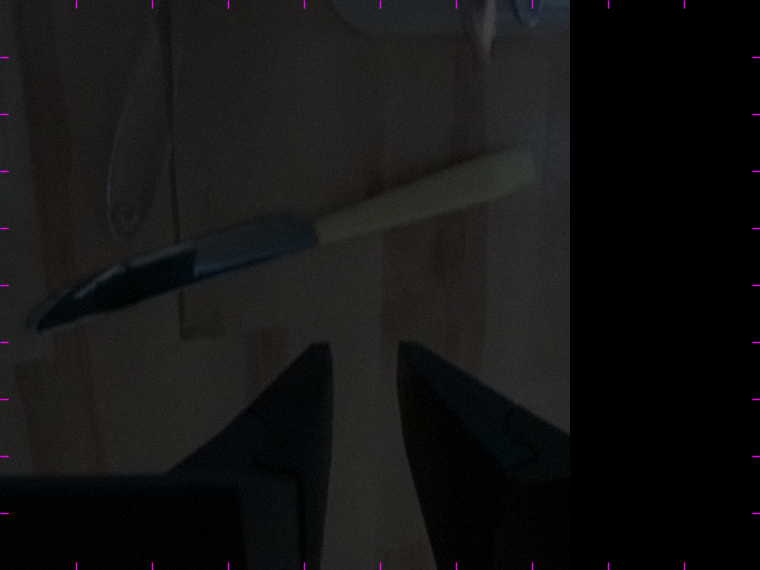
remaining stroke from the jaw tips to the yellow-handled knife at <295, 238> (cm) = 10.3
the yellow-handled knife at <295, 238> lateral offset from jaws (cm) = left by 2.3
